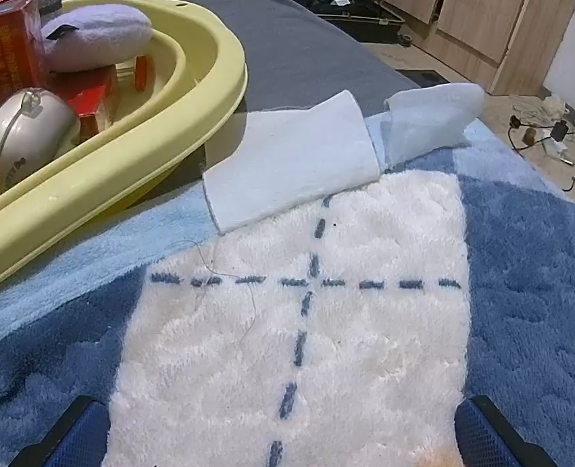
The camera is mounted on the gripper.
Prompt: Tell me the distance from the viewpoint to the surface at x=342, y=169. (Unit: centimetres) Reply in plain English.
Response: Looking through the camera, the surface at x=342, y=169 is about 16.7 cm away.

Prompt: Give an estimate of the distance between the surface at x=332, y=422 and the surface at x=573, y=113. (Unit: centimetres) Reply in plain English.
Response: The straight-line distance between the surface at x=332, y=422 and the surface at x=573, y=113 is 195.1 cm.

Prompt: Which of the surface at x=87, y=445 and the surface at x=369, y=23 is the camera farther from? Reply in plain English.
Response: From the camera's viewpoint, the farther of the surface at x=87, y=445 and the surface at x=369, y=23 is the surface at x=369, y=23.

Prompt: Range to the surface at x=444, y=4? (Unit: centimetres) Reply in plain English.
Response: The surface at x=444, y=4 sits 143.1 cm from the camera.

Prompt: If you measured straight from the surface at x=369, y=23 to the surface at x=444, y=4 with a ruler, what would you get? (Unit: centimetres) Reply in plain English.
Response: The surface at x=444, y=4 lies at a distance from the surface at x=369, y=23 of about 32.1 cm.

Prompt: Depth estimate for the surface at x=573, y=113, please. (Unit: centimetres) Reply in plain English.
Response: The surface at x=573, y=113 sits 147.7 cm from the camera.

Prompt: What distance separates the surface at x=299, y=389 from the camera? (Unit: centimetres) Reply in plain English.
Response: The camera sees the surface at x=299, y=389 at a depth of 10.3 cm.

